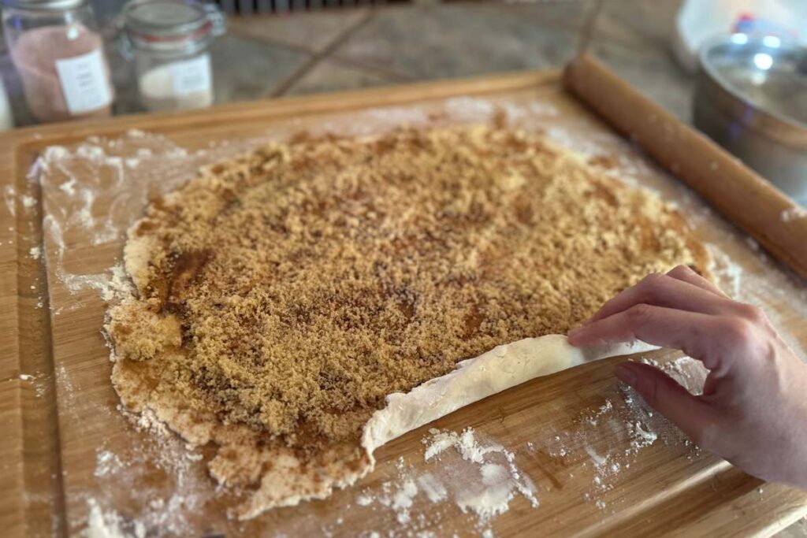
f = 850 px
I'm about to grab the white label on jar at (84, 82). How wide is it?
I'd put it at 1.9 inches.
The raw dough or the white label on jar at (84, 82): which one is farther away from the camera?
That's the white label on jar.
